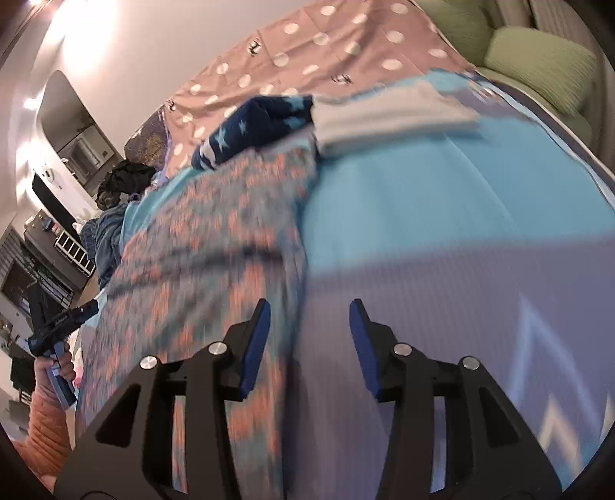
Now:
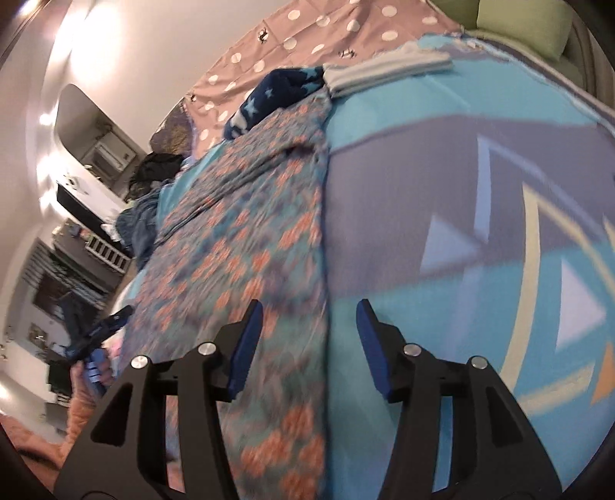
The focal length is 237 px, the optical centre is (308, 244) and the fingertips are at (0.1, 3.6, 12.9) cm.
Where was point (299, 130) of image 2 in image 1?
[267, 214]
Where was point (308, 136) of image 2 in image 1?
[279, 236]
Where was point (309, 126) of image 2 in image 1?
[281, 212]
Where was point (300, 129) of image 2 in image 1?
[268, 213]
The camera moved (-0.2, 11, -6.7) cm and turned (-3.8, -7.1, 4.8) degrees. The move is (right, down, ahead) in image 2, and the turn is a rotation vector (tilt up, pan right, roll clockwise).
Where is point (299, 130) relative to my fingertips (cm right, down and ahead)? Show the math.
In image 1: (267, 214)
Lens distortion: too large to triangulate
Depth by eye ≈ 29.7 cm
Right of the camera ≈ -1.2 cm
Down from the camera ≈ -15.6 cm
From the fingertips = (right, down, depth) - fingertips = (-1.2, -15.6, 29.7) - (0.1, 3.6, 12.9) = (-1.3, -19.2, 16.8) cm
Is that point where the fingertips would close? no
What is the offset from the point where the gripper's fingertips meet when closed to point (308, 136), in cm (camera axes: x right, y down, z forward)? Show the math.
In image 1: (279, 236)
Lens distortion: too large to triangulate
Depth by eye ≈ 26.5 cm
Right of the camera ≈ 0.1 cm
Down from the camera ≈ -13.1 cm
From the fingertips = (right, down, depth) - fingertips = (0.1, -13.1, 26.5) - (0.1, 3.6, 12.9) = (0.0, -16.7, 13.6) cm
Is that point where the fingertips would close? no
